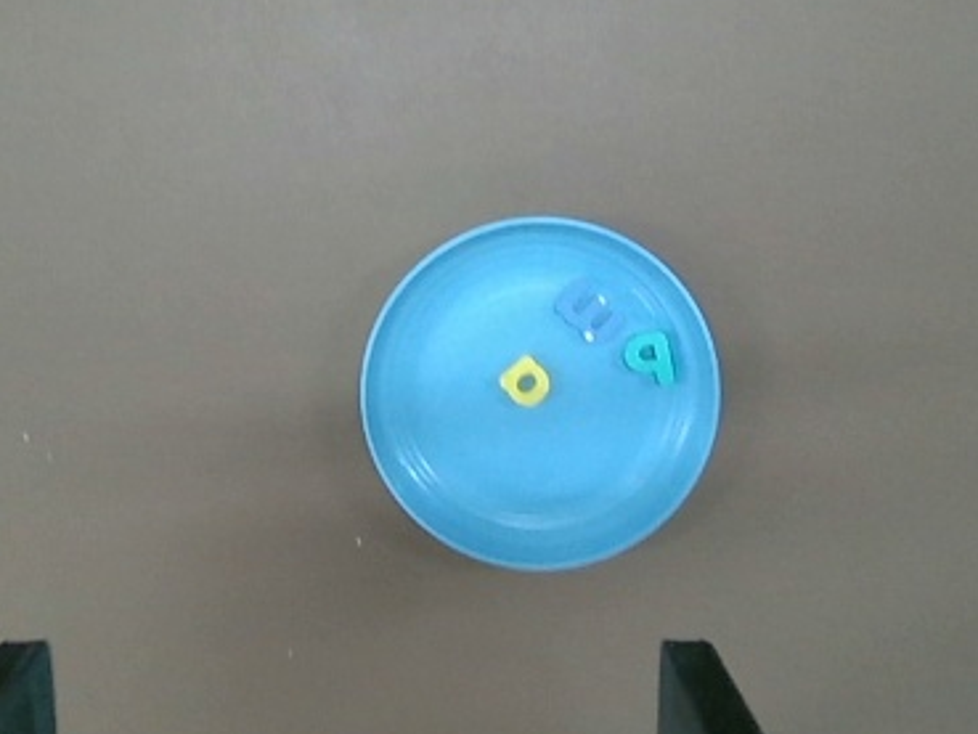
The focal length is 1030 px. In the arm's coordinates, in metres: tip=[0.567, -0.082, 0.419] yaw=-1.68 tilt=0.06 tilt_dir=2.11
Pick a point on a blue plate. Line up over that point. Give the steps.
Blue plate: at (473, 475)
Going straight down, the gripper lands at: (443, 294)
Error right in the picture ≈ 0.016 m
Error up in the picture ≈ -0.105 m
Picture right, in the arm's axes = (cos(yaw), sin(yaw)) = (cos(-1.68), sin(-1.68)) = (-0.109, -0.994)
Picture up, in the arm's axes = (-sin(yaw), cos(yaw)) = (0.994, -0.109)
Move = error right · picture right + error up · picture up = 0.016 · (-0.109, -0.994) + (-0.105) · (0.994, -0.109) = (-0.106, -0.004) m
New position = tip + move = (0.567, -0.082) + (-0.106, -0.004) = (0.461, -0.086) m
Distance to move = √((-0.106)² + (-0.004)²) = 0.106 m
Lined up before moving (within 0.02 m)? 0.106 ≥ 0.02, so no
